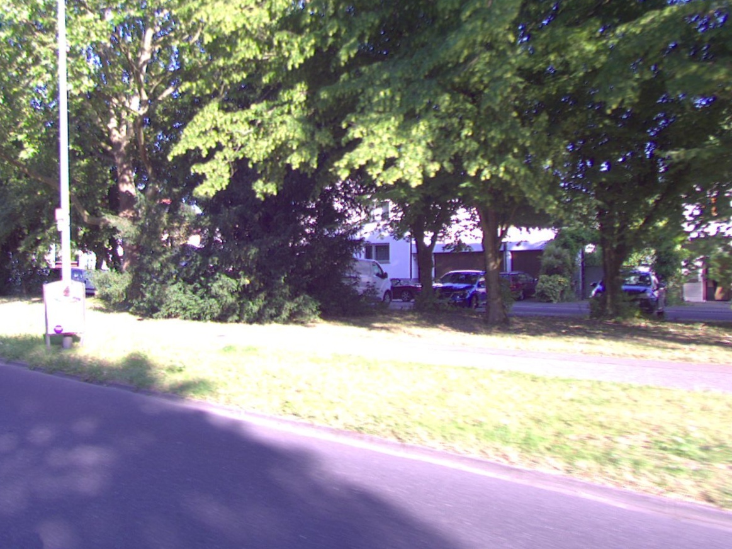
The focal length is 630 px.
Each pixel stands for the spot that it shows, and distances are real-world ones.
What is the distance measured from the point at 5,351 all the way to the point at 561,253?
27780mm

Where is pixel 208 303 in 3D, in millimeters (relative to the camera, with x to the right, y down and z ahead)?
(-4279, 770, 16654)

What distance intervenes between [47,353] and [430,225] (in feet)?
40.4

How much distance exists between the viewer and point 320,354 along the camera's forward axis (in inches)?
403

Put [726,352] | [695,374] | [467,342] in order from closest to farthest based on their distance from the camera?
[695,374]
[726,352]
[467,342]

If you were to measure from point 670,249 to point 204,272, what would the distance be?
11590mm

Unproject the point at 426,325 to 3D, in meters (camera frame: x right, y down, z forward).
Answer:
(1.54, 1.30, 17.18)

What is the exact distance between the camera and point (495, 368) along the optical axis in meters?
8.89

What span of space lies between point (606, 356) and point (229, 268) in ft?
31.6

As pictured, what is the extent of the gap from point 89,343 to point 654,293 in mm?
14791

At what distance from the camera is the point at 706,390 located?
300 inches

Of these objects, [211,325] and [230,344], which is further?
[211,325]

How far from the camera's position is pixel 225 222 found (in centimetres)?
1646

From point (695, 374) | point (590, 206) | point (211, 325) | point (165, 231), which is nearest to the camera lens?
point (695, 374)

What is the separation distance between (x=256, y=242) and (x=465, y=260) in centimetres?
2552

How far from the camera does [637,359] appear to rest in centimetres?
1036

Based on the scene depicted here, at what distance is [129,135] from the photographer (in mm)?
23286

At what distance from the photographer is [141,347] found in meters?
10.5

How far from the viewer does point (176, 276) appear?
1963 cm

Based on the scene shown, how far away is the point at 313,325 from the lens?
54.8ft

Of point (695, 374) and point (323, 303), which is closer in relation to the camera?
point (695, 374)

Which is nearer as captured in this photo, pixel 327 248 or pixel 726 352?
pixel 726 352

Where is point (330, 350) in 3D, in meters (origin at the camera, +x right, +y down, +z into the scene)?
(-0.67, 1.32, 11.31)
